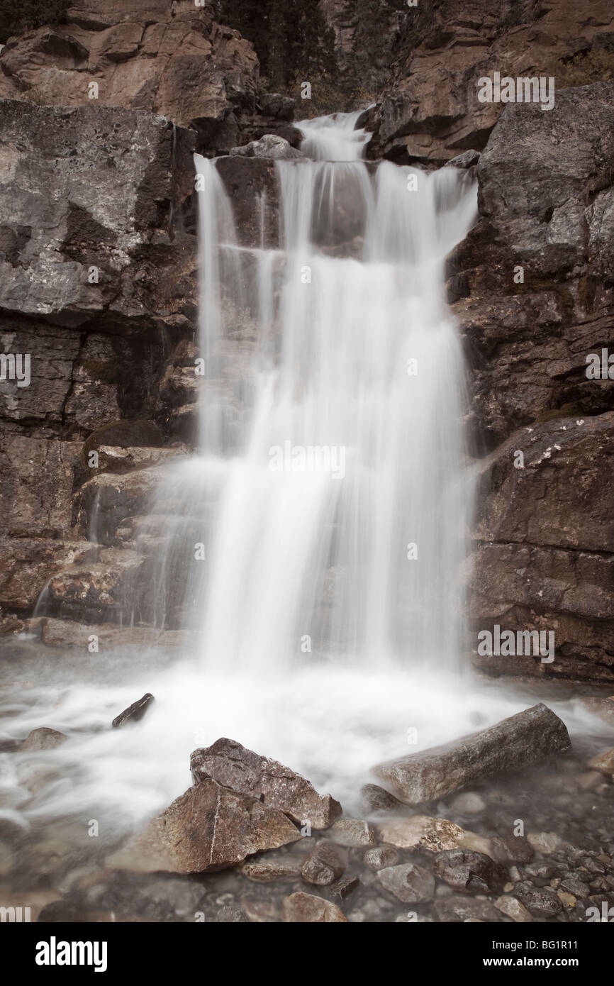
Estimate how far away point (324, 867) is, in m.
3.78
